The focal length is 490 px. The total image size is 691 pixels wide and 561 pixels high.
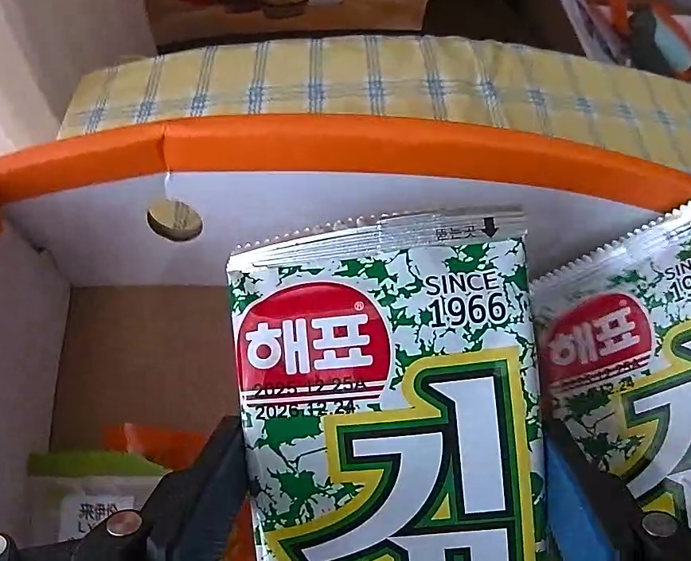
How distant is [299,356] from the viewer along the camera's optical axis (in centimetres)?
10.9

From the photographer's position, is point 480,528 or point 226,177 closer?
point 480,528

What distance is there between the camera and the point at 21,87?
0.669ft

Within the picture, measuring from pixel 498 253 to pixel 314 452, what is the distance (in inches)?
2.41

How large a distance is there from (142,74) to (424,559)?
0.855 ft

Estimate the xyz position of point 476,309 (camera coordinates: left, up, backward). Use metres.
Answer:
(-0.029, -0.006, -0.105)

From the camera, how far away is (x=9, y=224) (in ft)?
0.449

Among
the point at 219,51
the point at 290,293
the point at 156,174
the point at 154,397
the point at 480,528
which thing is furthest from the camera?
the point at 219,51

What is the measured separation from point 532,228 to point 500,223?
0.047m

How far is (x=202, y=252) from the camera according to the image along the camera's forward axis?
16.5 cm

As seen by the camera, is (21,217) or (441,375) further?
(21,217)

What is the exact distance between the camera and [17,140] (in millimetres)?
211

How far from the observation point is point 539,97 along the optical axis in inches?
9.16

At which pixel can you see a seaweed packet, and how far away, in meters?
[396, 463], 0.097 meters

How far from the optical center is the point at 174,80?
233 millimetres

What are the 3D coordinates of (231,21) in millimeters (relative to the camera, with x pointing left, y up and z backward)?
(131, 285, -478)

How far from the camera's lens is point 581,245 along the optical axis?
157 mm

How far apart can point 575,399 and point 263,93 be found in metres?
0.194
